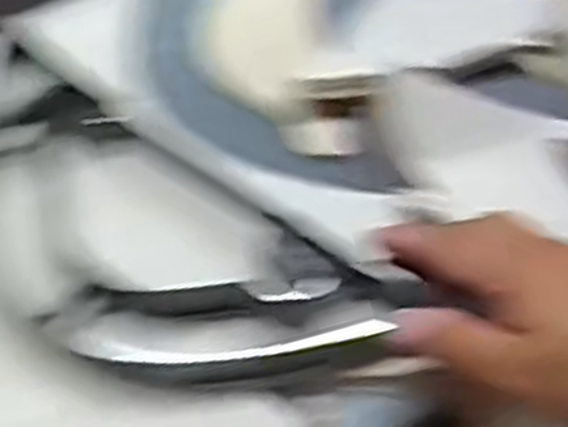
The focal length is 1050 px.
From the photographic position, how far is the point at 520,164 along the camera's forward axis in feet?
1.813

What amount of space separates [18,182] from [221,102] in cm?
12.3

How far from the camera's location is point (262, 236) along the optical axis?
504 millimetres

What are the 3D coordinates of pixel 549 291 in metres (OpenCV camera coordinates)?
(0.110, 0.033, 0.450)

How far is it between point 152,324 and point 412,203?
5.78 inches

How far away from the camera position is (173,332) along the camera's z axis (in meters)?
0.500

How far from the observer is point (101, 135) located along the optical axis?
1.747 ft

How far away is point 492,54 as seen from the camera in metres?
0.609

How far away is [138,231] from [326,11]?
0.198m

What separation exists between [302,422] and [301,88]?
0.636 feet

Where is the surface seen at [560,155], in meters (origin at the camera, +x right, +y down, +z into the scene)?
(0.140, -0.029, 0.553)

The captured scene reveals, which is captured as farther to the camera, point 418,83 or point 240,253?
point 418,83

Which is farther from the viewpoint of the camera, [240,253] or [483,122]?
[483,122]

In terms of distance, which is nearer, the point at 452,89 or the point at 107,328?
the point at 107,328

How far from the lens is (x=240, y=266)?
493 mm

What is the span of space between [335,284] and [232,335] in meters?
0.057

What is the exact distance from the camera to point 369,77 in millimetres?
560

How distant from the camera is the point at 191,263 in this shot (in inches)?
19.52

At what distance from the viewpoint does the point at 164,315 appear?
1.653 ft

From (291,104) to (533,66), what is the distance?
14.0cm

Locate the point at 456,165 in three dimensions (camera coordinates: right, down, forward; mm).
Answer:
(88, -24, 557)
